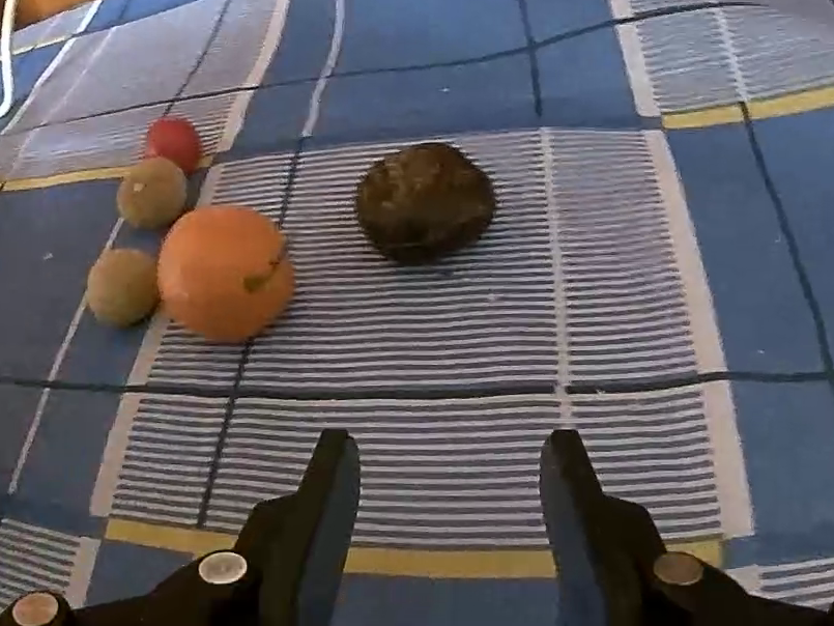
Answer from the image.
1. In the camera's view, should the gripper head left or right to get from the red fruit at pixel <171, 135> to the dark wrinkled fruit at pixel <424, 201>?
right
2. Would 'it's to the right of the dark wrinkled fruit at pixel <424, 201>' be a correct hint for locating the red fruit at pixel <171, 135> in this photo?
no
